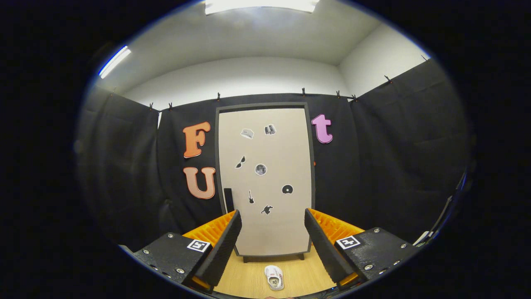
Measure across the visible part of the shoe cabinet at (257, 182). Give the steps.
Physical size ≈ 35.9 cm
Edge pixels: (220, 184), (314, 179)
Size in pixels = √((314 - 220)² + (184 - 179)²) = 94 px
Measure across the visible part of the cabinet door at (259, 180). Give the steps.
Physical size ≈ 36.0 cm
Edge pixels: (220, 183), (314, 178)
Size in pixels = √((314 - 220)² + (183 - 178)²) = 94 px
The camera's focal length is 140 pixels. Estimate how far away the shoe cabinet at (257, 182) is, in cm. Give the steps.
Depth = focal length · physical size / size in pixels = 140 · 35.9 / 94 = 53.5 cm
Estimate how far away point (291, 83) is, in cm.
156.1
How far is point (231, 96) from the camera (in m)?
1.061
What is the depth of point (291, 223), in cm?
48.4
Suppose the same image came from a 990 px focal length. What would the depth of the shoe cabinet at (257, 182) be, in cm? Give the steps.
Depth = focal length · physical size / size in pixels = 990 · 35.9 / 94 = 378.1 cm
